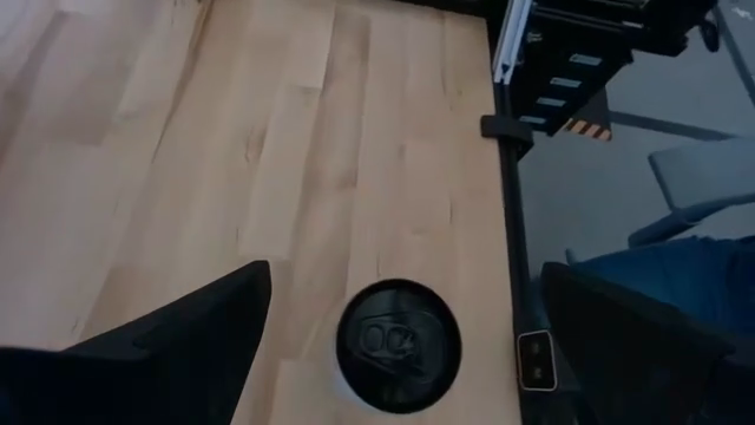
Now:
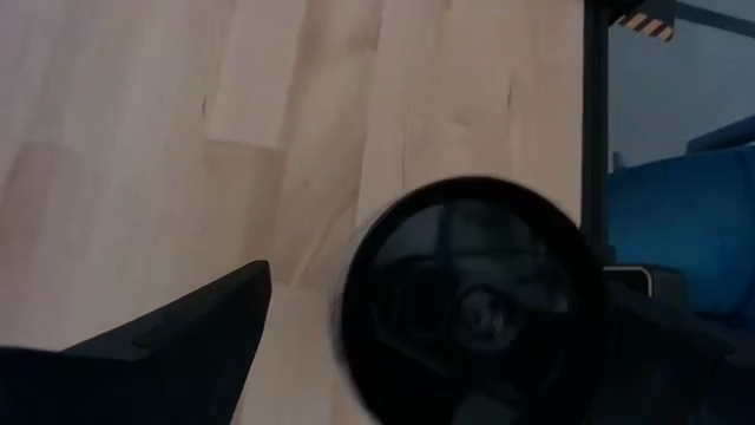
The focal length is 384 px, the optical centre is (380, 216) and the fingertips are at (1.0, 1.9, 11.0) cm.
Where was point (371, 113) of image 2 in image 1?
[353, 231]
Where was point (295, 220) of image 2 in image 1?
[302, 309]
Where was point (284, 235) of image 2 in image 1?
[295, 321]
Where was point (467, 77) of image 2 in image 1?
[420, 201]
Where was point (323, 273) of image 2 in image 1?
[323, 348]
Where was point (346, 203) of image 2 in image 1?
[337, 297]
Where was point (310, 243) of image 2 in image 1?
[313, 326]
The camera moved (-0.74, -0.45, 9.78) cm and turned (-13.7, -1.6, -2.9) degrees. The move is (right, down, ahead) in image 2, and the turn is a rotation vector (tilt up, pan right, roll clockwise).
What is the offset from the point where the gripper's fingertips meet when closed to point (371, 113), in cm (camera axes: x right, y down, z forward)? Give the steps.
Match in image 1: (353, 231)
Lens distortion: small
With the camera's turn undone = (353, 231) rotated by (13.7, 1.6, 2.9) degrees = (365, 137)
Shift in y = 137 - 113 = 24 px
Pixels from centre = 137 - 216 = -79 px
Depth = (focal length · move down - pixels from centre · move ahead) / shift = (384 · (-0.45) - (-79) · 9.78) / 24 = (-172.8 - (-772.62)) / 24 = 599.82 / 24 = 25.0 cm
Right of the camera = (x - centre x) · depth / focal length = (371 - 380) · 25.0 / 384 = -0.6 cm
Down from the camera = (y - centre y) · depth / focal length = (113 - 216) · 25.0 / 384 = -6.7 cm
From the fingertips = (right, down, depth) - fingertips = (-0.6, -6.7, 25.0) - (1.0, 1.9, 11.0) = (-1.6, -8.6, 14.0) cm
Would the fingertips close on that exact spot? no
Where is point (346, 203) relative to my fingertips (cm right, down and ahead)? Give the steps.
Match in image 1: (337, 297)
Lens distortion: small
With the camera's turn undone = (337, 297) rotated by (13.7, 1.6, 2.9) degrees = (347, 202)
Shift in x = 347 - 346 = 1 px, too small to triangulate
Depth by eye ≈ 23.0 cm
Right of the camera = (x - centre x) · depth / focal length = (346 - 380) · 23.0 / 384 = -2.0 cm
Down from the camera = (y - centre y) · depth / focal length = (203 - 216) · 23.0 / 384 = -0.8 cm
From the fingertips = (right, down, depth) - fingertips = (-2.0, -0.8, 23.0) - (1.0, 1.9, 11.0) = (-3.0, -2.7, 12.0) cm
Would the fingertips close on that exact spot? no
